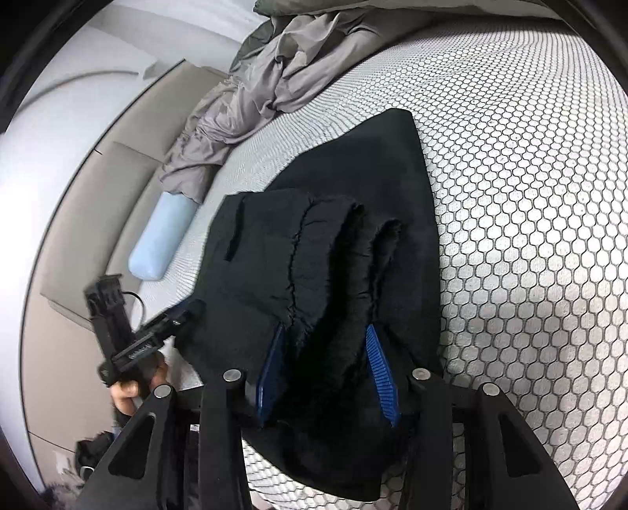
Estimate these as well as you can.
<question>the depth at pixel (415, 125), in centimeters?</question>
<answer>That's 18.9 centimeters.</answer>
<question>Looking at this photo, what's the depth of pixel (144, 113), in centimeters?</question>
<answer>Roughly 99.3 centimeters.</answer>
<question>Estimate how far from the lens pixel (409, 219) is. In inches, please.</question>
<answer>Its depth is about 5.6 inches.</answer>
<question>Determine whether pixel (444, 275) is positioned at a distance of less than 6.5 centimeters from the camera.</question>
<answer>Nope.</answer>
